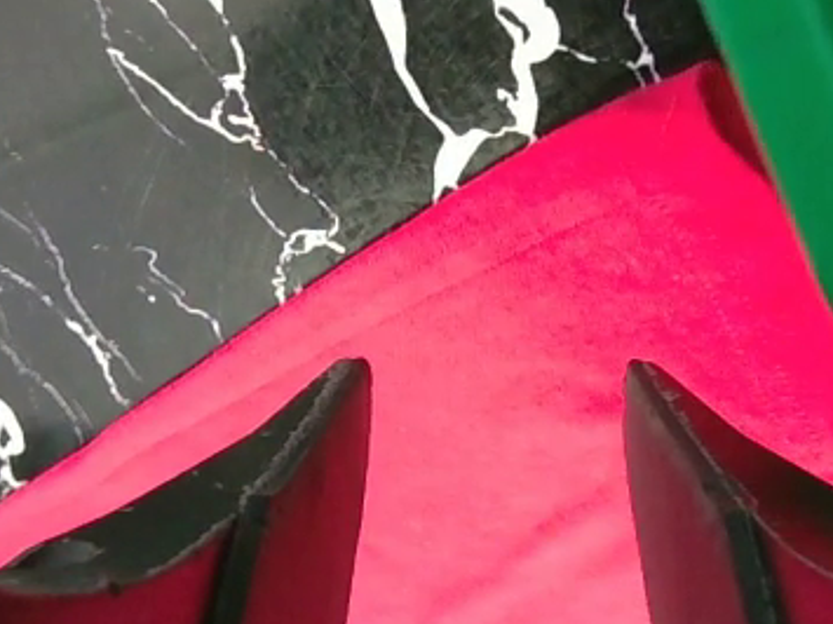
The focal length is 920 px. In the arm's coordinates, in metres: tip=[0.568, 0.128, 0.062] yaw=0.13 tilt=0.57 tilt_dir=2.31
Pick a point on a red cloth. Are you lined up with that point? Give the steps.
Red cloth: at (632, 238)
Spot straight below the gripper: (577, 271)
Gap right in the image ≈ 0.011 m
Gap up in the image ≈ 0.009 m
Image right, in the arm's axes = (cos(yaw), sin(yaw)) = (cos(0.13), sin(0.13)) = (0.992, 0.130)
Image up, in the arm's axes = (-sin(yaw), cos(yaw)) = (-0.130, 0.992)
Move = gap right × image right + gap up × image up = 0.011 × (0.992, 0.130) + 0.009 × (-0.130, 0.992) = (0.010, 0.010) m
Target = tip + move = (0.568, 0.128) + (0.010, 0.010) = (0.578, 0.138) m
Length of the move = √(0.010² + 0.010²) = 0.014 m
Lined up (within 0.02 m)? 0.014 < 0.02, so yes
